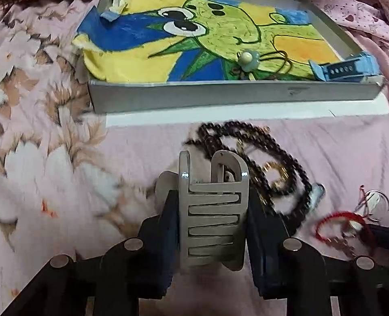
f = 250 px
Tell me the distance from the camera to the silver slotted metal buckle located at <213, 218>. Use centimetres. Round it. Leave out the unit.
10
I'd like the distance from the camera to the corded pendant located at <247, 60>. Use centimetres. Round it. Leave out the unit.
23
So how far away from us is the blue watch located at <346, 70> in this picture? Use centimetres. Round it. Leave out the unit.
23
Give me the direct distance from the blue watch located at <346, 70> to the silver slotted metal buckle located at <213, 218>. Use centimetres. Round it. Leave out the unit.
24
